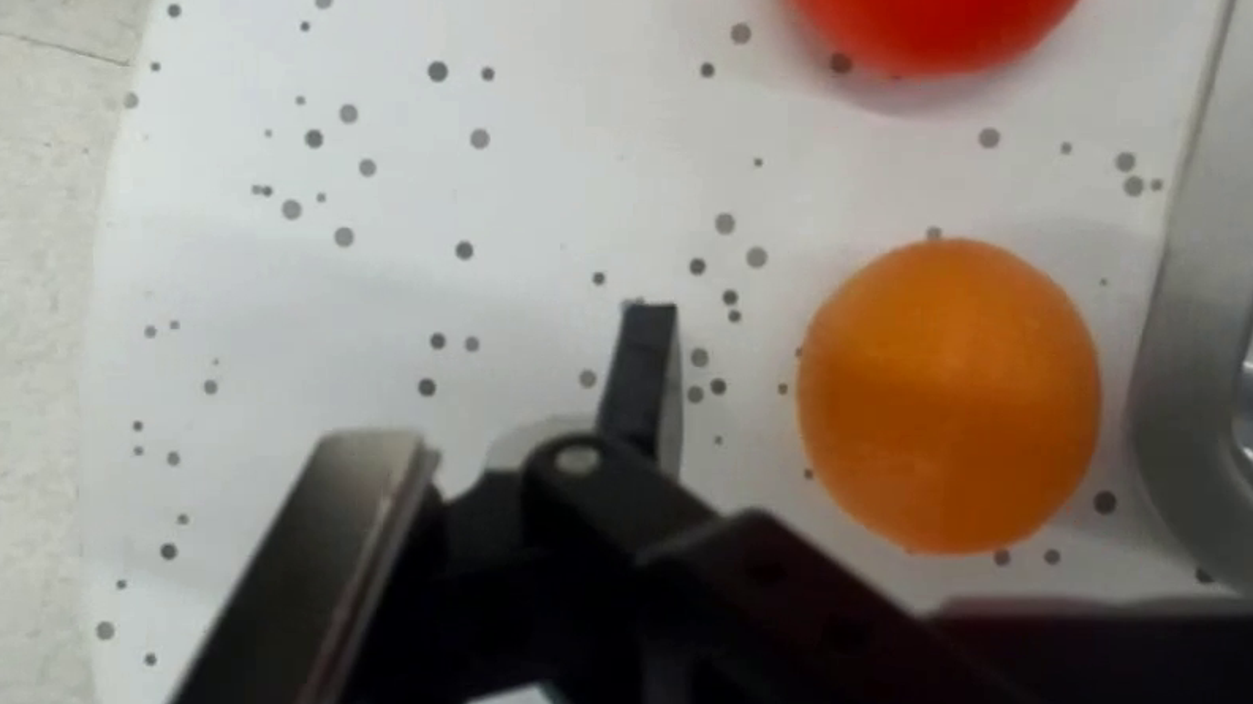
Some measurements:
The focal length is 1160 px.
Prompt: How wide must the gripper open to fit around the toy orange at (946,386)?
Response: 1.5 inches

